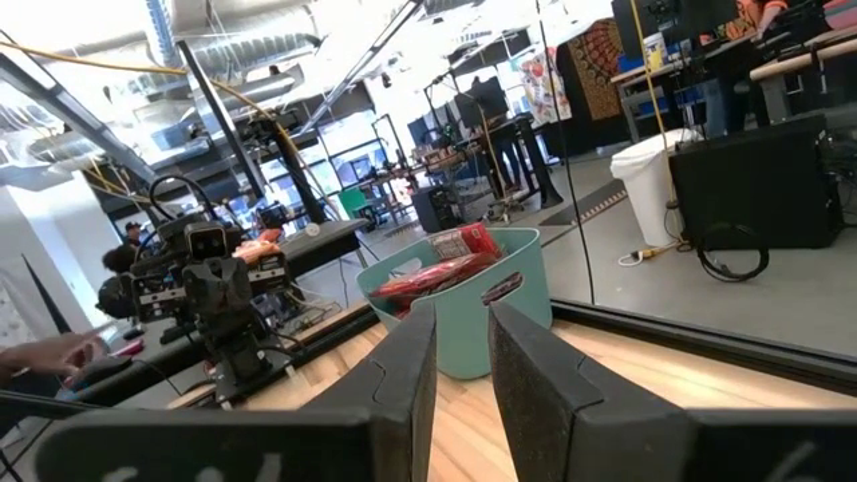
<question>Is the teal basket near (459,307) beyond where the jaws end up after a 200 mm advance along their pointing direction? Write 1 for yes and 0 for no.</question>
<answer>1</answer>
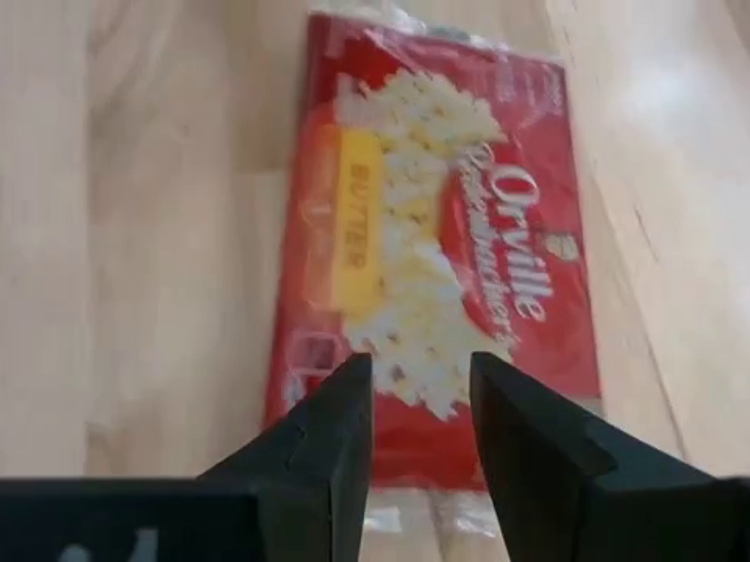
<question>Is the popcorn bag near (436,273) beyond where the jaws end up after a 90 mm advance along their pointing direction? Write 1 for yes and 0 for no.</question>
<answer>0</answer>
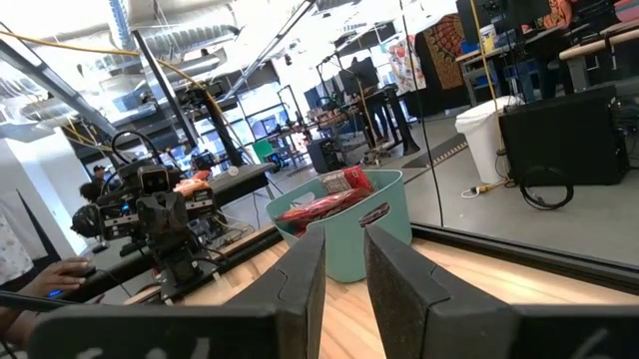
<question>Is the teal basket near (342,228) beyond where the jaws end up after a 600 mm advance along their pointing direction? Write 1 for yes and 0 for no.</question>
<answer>0</answer>
